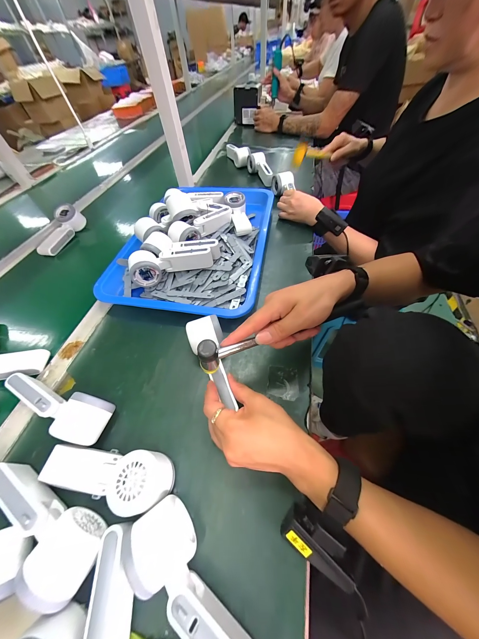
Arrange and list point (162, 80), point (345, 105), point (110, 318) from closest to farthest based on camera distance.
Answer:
point (110, 318) < point (162, 80) < point (345, 105)

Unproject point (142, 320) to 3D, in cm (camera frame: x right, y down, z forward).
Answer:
(-19.2, 0.2, 42.5)

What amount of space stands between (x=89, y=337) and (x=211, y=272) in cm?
26.4

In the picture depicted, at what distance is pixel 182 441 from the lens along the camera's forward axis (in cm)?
29.5

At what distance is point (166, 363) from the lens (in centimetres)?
37.2

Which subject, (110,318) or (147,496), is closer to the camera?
(147,496)

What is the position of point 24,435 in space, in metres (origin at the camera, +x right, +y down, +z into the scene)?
(-0.308, 0.166, 0.306)

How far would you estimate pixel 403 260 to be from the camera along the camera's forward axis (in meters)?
0.356

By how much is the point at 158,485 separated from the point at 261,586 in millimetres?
144

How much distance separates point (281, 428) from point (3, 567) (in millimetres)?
297

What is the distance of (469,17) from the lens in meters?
0.308

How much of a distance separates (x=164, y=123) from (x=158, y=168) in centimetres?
35.9

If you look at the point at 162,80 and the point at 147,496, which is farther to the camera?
the point at 162,80

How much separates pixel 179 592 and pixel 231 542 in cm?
6.3

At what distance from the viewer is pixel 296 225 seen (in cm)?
58.1

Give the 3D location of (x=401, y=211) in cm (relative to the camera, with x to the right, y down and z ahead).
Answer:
(33.0, -21.9, 43.5)

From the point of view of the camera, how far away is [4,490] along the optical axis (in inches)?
9.40

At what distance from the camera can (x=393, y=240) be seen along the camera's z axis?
0.457 meters

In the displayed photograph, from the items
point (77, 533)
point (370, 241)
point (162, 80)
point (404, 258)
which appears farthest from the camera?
point (162, 80)

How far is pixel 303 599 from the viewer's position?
212 millimetres

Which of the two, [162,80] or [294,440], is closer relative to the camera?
[294,440]

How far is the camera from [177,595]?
0.619 ft

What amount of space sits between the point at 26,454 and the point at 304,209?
691 millimetres
